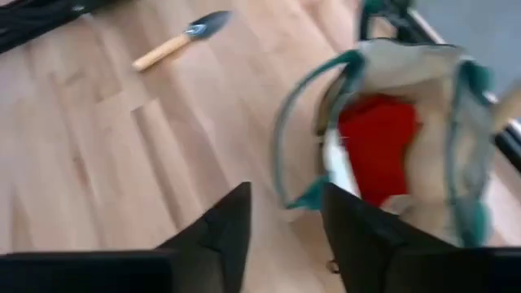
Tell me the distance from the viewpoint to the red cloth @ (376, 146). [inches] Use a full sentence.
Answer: The red cloth @ (376, 146) has a depth from the camera of 10.9 inches.
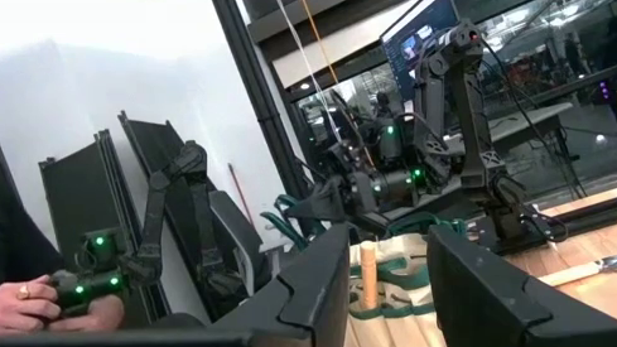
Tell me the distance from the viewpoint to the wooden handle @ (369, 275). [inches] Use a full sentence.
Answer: The wooden handle @ (369, 275) has a depth from the camera of 18.5 inches.
